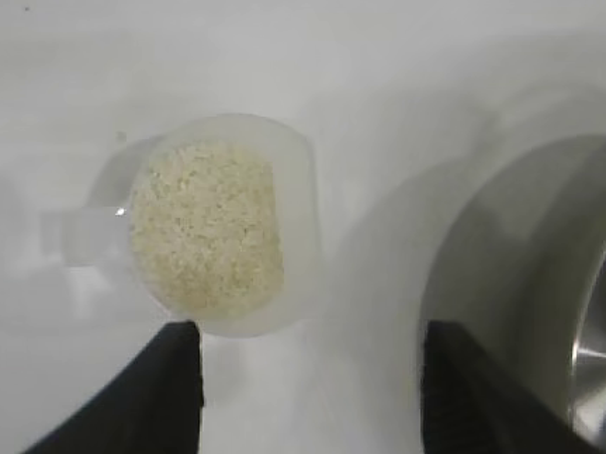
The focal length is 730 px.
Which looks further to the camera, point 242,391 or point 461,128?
point 461,128

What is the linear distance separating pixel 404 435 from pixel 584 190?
14.9 centimetres

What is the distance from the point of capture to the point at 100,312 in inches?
11.04

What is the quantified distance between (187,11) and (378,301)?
14.7cm

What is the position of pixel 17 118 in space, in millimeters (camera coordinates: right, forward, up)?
(-108, 277, 41)

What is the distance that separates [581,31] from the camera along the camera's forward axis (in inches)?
14.41

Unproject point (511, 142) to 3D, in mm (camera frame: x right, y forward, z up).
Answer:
(100, 347, 41)

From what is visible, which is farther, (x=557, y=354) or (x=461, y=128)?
(x=461, y=128)

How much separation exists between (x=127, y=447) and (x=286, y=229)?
0.202 m

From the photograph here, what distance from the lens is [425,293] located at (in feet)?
1.065

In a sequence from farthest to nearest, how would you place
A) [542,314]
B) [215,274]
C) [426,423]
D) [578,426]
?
[578,426] → [542,314] → [215,274] → [426,423]

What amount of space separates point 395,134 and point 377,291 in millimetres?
72

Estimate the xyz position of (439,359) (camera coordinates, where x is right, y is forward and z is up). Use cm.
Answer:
(2.1, 11.1, -2.0)

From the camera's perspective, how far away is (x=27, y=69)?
27.9cm

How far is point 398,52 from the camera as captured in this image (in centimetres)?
33.2

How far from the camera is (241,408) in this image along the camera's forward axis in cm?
29.4

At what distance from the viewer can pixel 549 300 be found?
26.9 cm

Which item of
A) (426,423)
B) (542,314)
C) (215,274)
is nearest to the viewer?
(426,423)

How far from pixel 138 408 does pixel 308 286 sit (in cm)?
21.8

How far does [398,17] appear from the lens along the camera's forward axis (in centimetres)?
33.3

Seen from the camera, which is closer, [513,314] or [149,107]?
[149,107]

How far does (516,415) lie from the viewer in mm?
91

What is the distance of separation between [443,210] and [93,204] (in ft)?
0.504
